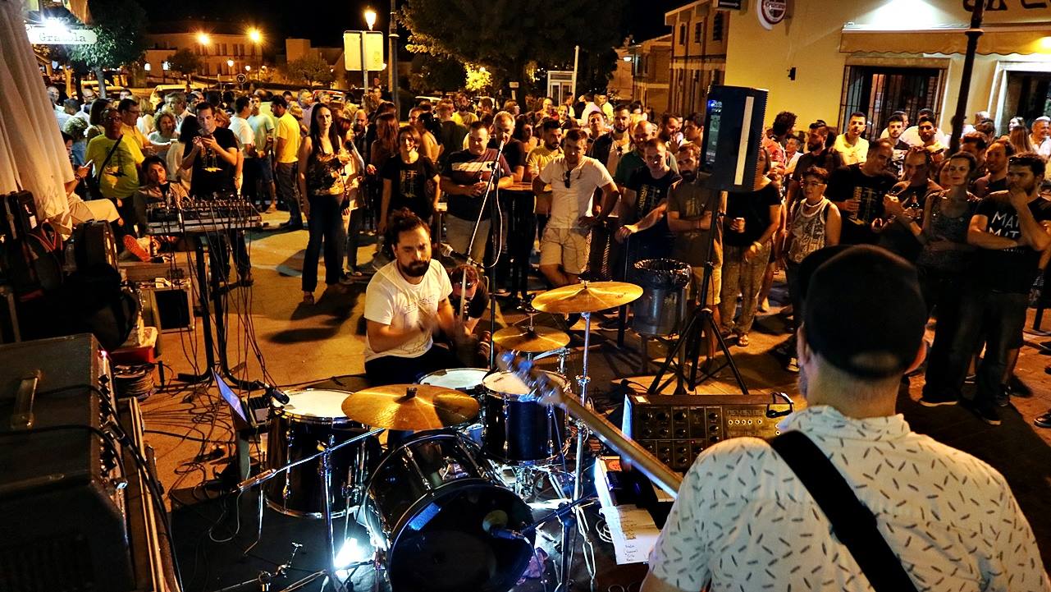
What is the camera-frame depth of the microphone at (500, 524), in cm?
333.2
